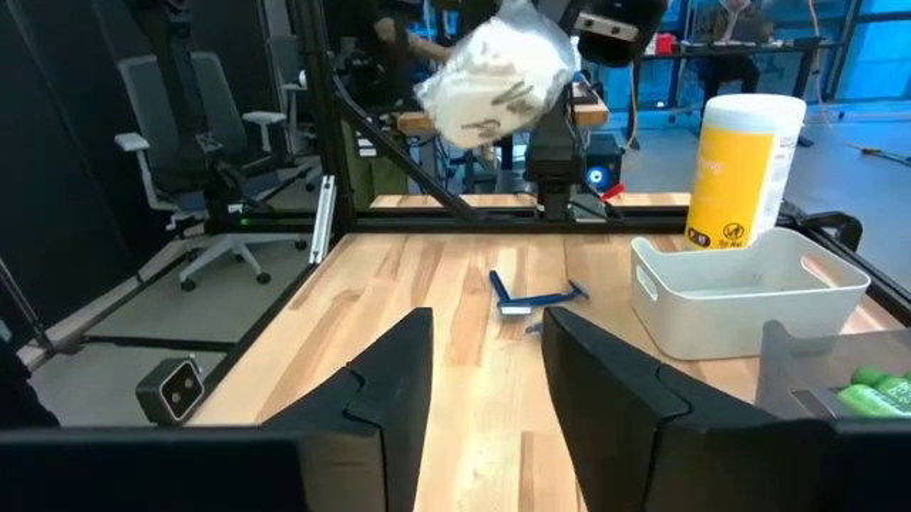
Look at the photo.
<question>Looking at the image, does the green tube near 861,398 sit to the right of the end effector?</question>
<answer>yes</answer>
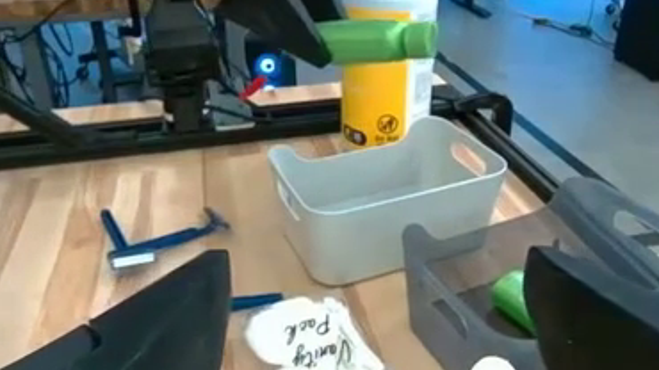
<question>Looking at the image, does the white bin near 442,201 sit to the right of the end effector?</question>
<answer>yes</answer>
